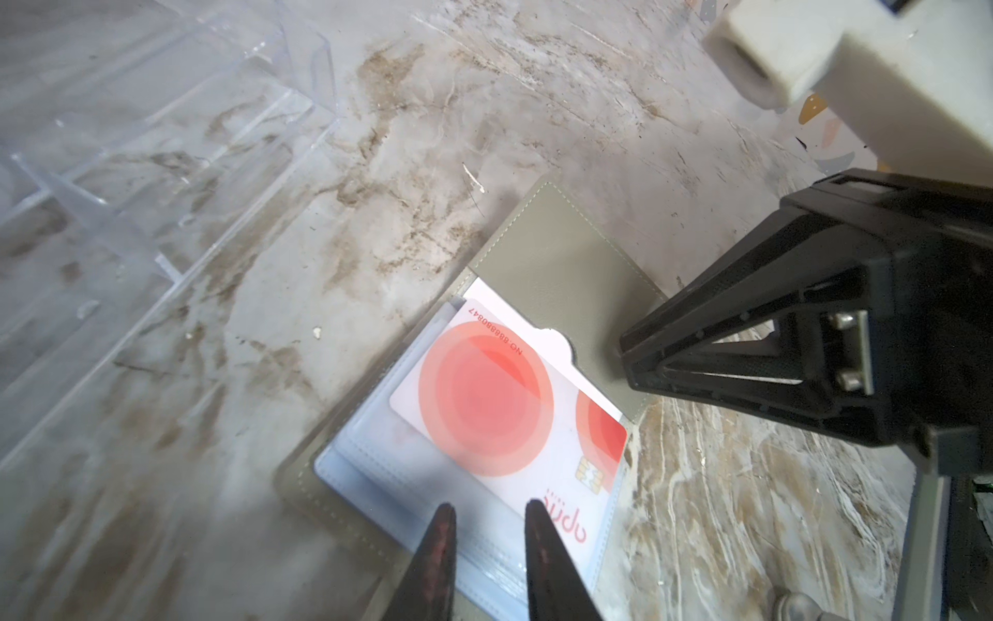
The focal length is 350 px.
**Question:** For a student exercise: find the displacement, in the gripper frame, from the fingertips to the white-pinkish card at (484,397). Answer in mm. Use a full sentence.
**Answer:** Reaching the white-pinkish card at (484,397) means the fingers travel 2 mm to the left, 7 mm up and 41 mm forward.

**Question:** Measure how far the taupe card holder at (553,266) is from the gripper's fingertips. Answer in mm. Reply in plain English.
**Answer:** Distance from the fingertips to the taupe card holder at (553,266): 105 mm.

